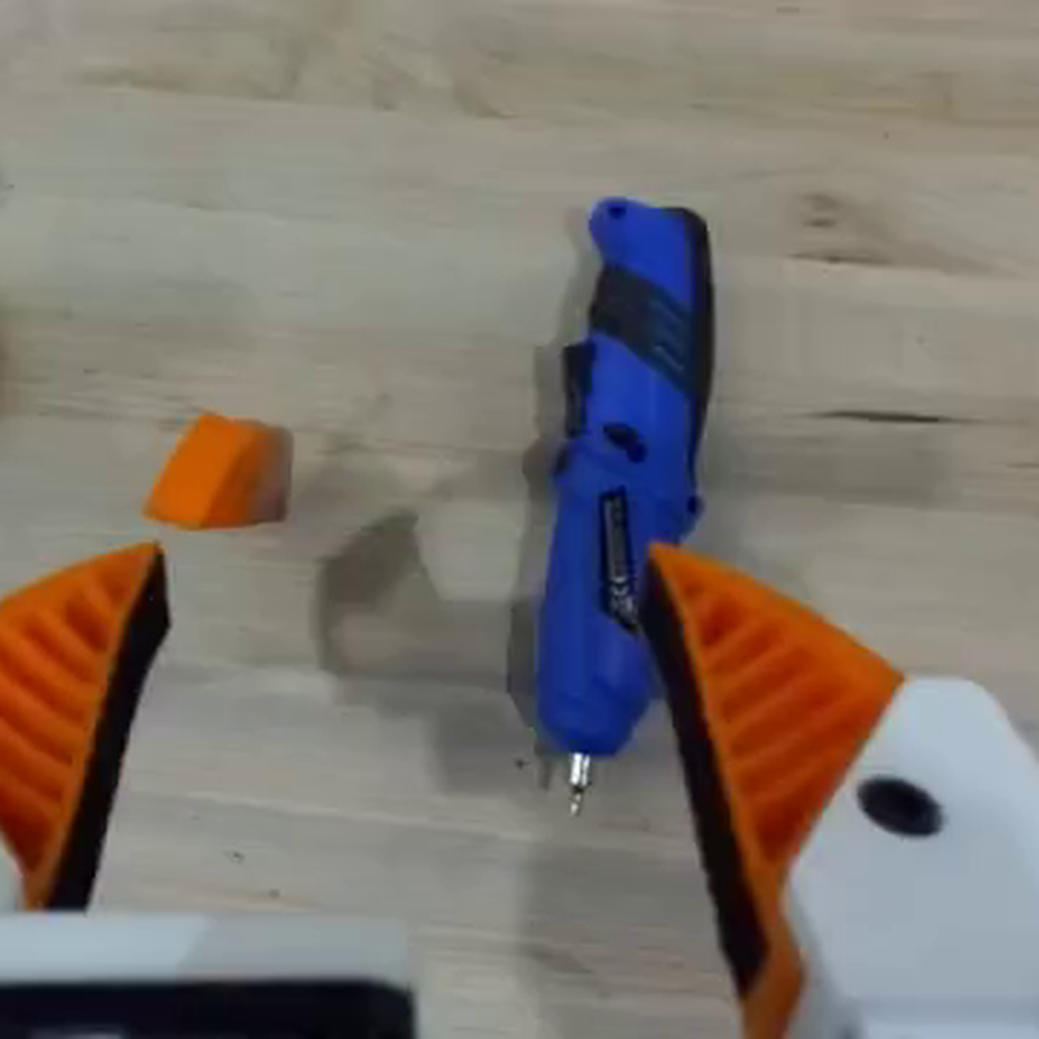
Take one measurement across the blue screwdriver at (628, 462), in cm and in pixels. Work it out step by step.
True span ~ 19.6 cm
Opposite edges: (602, 757), (652, 208)
Span in the image = sqrt((652 - 602)**2 + (757 - 208)**2) = 551 px
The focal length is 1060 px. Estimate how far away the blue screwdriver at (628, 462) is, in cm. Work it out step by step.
Depth = focal length * true span / span in the image = 1060 * 19.6 / 551 = 37.7 cm
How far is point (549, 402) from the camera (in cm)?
41.3
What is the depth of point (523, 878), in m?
0.413
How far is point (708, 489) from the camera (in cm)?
40.8
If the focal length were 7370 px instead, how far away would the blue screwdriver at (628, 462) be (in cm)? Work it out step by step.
Depth = focal length * true span / span in the image = 7370 * 19.6 / 551 = 262.2 cm
